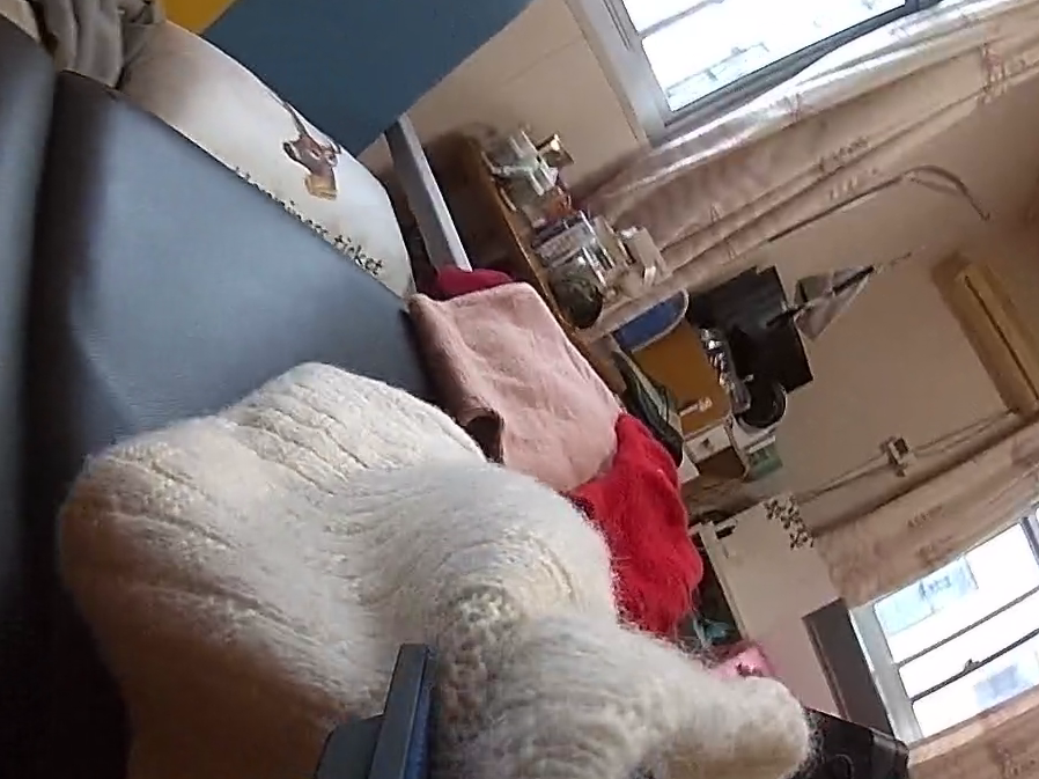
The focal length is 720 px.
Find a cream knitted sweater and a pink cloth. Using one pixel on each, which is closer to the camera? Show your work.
Cream knitted sweater: at (250, 563), depth ≈ 13.3 cm
Pink cloth: at (513, 380), depth ≈ 69.8 cm
Compare the depths: 13.3 < 69.8
Closer to the camera: cream knitted sweater
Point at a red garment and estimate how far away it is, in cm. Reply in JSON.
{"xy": [635, 505], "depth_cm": 76.8}
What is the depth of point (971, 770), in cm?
264.2
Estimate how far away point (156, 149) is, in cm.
39.4
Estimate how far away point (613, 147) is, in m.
1.638
